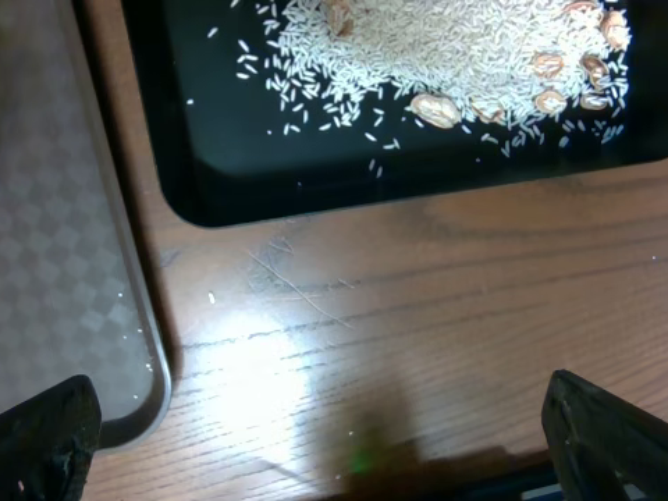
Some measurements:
Give the depth of the surface at x=185, y=38 relative to the camera. Roughly is fine.
around 0.24m
Camera distance of the surface at x=27, y=189? Roughly is fine.
around 0.25m
Are the camera and the surface at x=237, y=461 separated by more than 0.7m?
no
Guess how far the surface at x=187, y=376 is from the lens. Roughly is fine.
around 0.28m
Compute the depth of the surface at x=223, y=427 in camera coordinates. Roughly is fine.
around 0.29m
